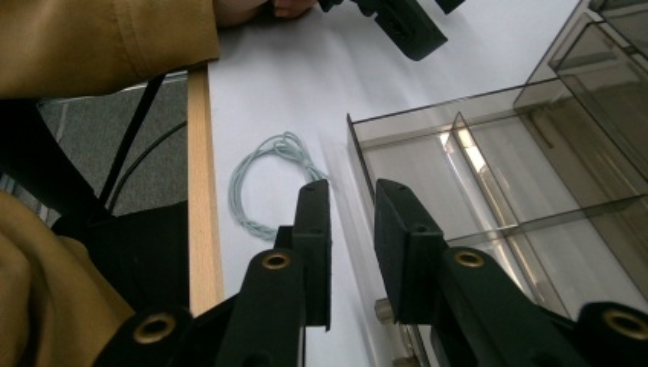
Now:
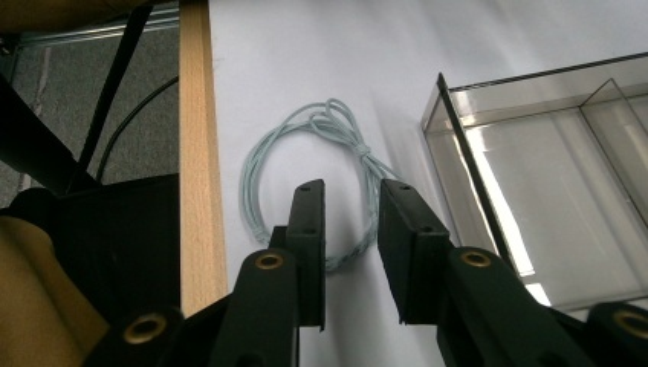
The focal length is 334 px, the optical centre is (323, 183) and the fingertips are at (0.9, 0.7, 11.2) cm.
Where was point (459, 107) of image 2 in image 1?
[359, 135]
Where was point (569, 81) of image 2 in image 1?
[431, 115]
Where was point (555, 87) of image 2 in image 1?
[423, 119]
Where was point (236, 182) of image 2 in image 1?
[226, 189]
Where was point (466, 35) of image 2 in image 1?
[383, 86]
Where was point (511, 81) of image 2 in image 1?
[390, 116]
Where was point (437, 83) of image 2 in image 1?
[347, 119]
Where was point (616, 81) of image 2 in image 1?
[463, 114]
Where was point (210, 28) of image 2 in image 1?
[209, 89]
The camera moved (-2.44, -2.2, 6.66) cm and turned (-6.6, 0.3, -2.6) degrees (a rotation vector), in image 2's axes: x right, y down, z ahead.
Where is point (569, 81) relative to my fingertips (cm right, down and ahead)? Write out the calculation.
In image 1: (431, 115)
Lens distortion: small
Without the rotation = (431, 115) rotated by (6.6, -0.3, 2.6) degrees = (436, 79)
Shift in x = 436 - 569 = -133 px
Pixels from centre = 436 - 323 = 113 px
Depth = (focal length · move right - pixels from centre · move ahead) / shift = (334 · (-2.44) - 113 · 6.66) / (-133) = (-814.96 - 752.58) / (-133) = -1567.54 / (-133) = 11.8 cm
Right of the camera = (x - centre x) · depth / focal length = (569 - 323) · 11.8 / 334 = 8.7 cm
Down from the camera = (y - centre y) · depth / focal length = (81 - 183) · 11.8 / 334 = -3.6 cm
Offset = (right, down, depth) - fingertips = (8.7, -3.6, 11.8) - (0.9, 0.7, 11.2) = (7.8, -4.3, 0.6) cm
If I closed now, would that point be between the fingertips? no
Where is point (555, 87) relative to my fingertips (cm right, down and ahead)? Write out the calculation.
In image 1: (423, 119)
Lens distortion: small
Without the rotation = (423, 119) rotated by (6.6, -0.3, 2.6) degrees = (428, 83)
Shift in x = 428 - 555 = -127 px
Pixels from centre = 428 - 323 = 105 px
Depth = (focal length · move right - pixels from centre · move ahead) / shift = (334 · (-2.44) - 105 · 6.66) / (-127) = (-814.96 - 699.3) / (-127) = -1514.26 / (-127) = 11.9 cm
Right of the camera = (x - centre x) · depth / focal length = (555 - 323) · 11.9 / 334 = 8.3 cm
Down from the camera = (y - centre y) · depth / focal length = (87 - 183) · 11.9 / 334 = -3.4 cm
Offset = (right, down, depth) - fingertips = (8.3, -3.4, 11.9) - (0.9, 0.7, 11.2) = (7.4, -4.1, 0.7) cm
If I closed now, would that point be between the fingertips? no
